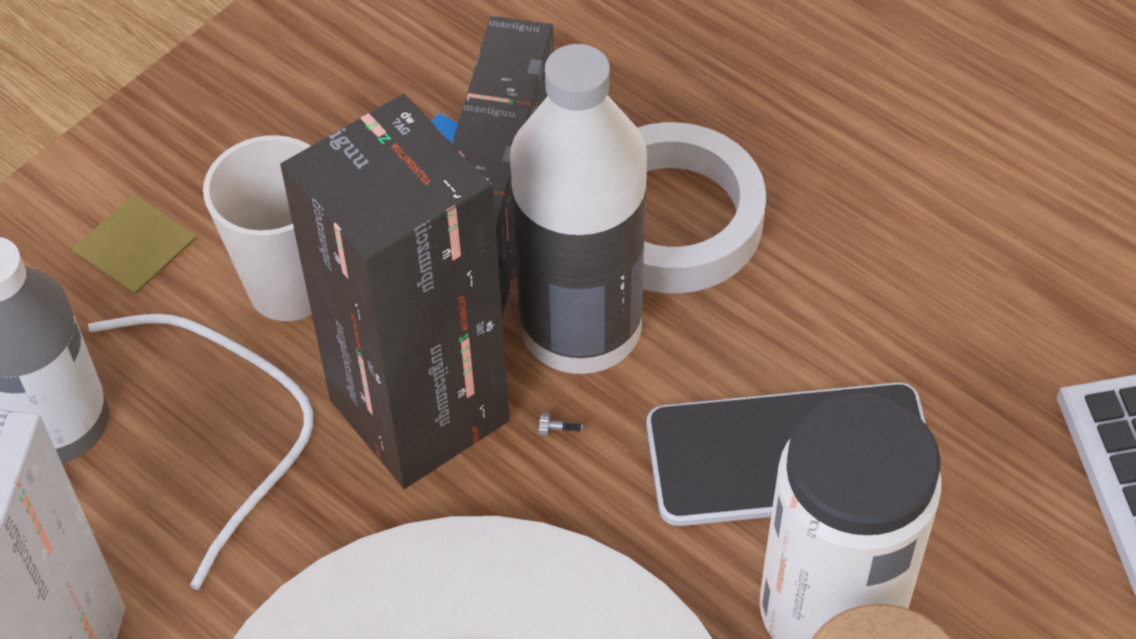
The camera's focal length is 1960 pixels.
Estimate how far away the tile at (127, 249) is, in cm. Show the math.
Actual size: about 4.9 cm
Edge pixels: (103, 272), (165, 215)
Size in the image = sqrt((165 - 103)^2 + (272 - 215)^2) = 84 px
Depth = focal length * actual size / size in the image = 1960 * 4.9 / 84 = 114.3 cm
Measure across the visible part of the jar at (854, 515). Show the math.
Actual size: about 10.5 cm
Edge pixels: (840, 612), (872, 394)
Size in the image = sqrt((872 - 840)^2 + (612 - 394)^2) = 220 px
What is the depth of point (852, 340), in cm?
107.2
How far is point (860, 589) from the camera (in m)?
0.88
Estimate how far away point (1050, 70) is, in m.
1.18
